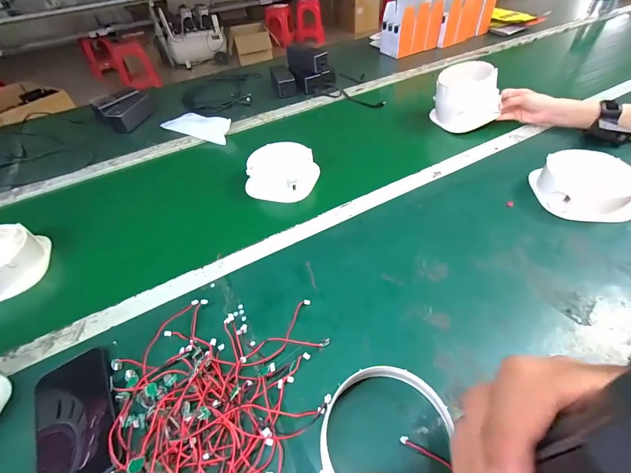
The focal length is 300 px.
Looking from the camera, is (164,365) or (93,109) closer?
(164,365)

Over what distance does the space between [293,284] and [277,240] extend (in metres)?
0.090

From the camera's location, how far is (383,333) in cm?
37.1

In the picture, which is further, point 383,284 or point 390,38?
point 390,38

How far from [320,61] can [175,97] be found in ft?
1.374

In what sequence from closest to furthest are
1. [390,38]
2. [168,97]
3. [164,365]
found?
[164,365] → [168,97] → [390,38]

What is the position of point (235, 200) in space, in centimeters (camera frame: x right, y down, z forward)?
(-23.2, -10.6, 88.7)

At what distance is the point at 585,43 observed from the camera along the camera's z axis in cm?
124.6

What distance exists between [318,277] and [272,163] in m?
0.259

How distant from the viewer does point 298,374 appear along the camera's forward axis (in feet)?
1.164

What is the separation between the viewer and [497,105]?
65.2cm

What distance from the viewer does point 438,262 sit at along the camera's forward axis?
43.8 centimetres

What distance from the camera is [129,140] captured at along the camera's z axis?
76.0 centimetres

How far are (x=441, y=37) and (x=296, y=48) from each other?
0.549 m

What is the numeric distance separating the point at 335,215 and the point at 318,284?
14.5cm

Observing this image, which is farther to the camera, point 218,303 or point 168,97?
point 168,97

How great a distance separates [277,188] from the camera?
0.573 meters

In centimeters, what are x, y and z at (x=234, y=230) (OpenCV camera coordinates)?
(-24.6, -2.0, 93.3)

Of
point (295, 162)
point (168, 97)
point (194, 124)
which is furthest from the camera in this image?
point (168, 97)

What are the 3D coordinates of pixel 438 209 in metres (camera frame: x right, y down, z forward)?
(0.209, -0.045, 0.508)

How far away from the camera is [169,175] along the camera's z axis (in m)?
0.749

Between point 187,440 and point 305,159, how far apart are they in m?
0.452

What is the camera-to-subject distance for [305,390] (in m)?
0.345
